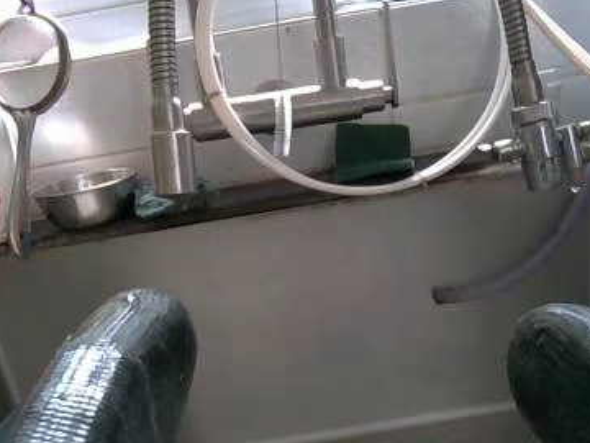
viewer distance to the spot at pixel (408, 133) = 55.4 centimeters.
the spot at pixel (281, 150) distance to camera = 48.3 centimeters.
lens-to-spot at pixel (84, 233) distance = 52.7 centimeters.
